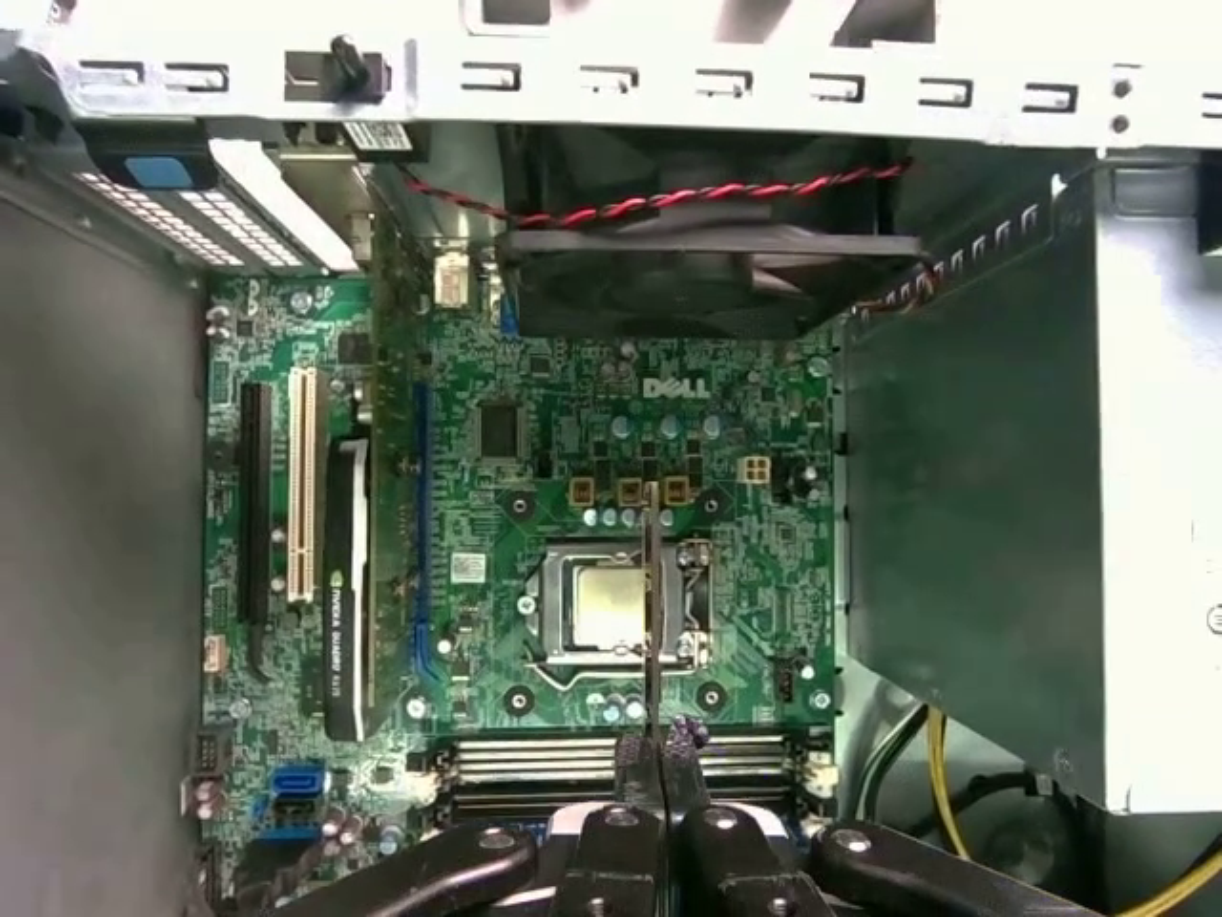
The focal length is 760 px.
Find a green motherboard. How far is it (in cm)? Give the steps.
Location: (430, 476)
Edges: (204, 561), (832, 579)
Size in the image = sqrt((832 - 204)^2 + (579 - 561)^2) = 628 px
Real size ≈ 24.4 cm
Depth = focal length * real size / size in the image = 760 * 24.4 / 628 = 29.5 cm
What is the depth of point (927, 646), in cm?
24.2
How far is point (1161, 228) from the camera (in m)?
0.16
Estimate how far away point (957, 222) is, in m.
0.22
